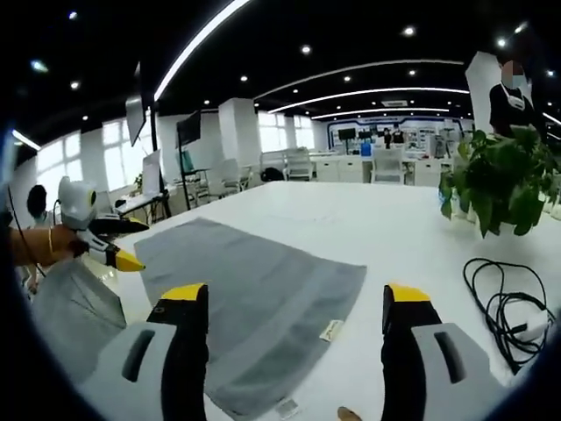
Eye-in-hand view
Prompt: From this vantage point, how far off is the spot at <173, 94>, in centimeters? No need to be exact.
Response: 317

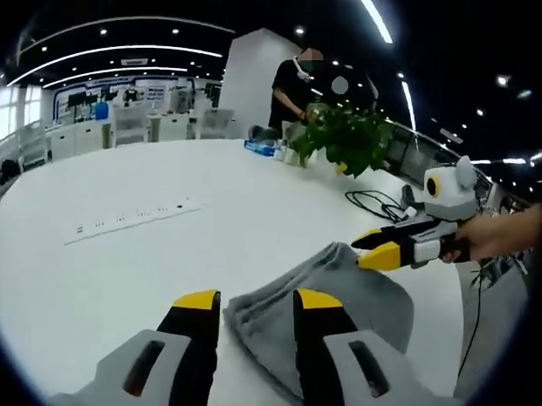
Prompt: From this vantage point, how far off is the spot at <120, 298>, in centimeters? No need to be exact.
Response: 14

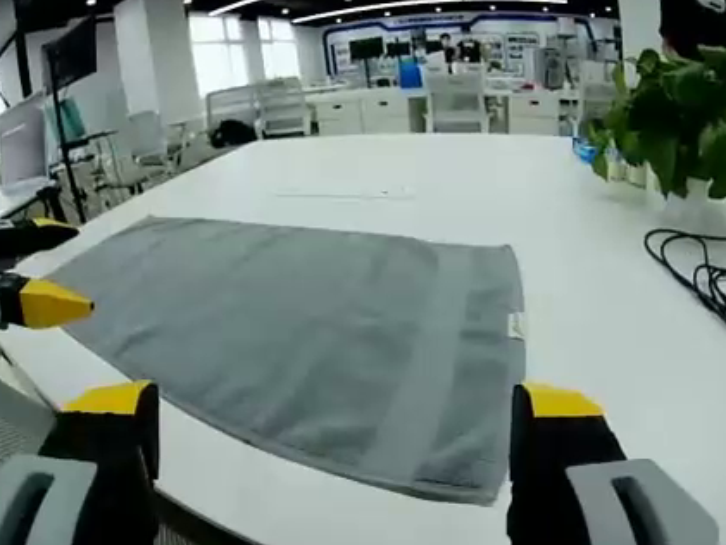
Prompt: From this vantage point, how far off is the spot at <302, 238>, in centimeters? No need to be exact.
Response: 54

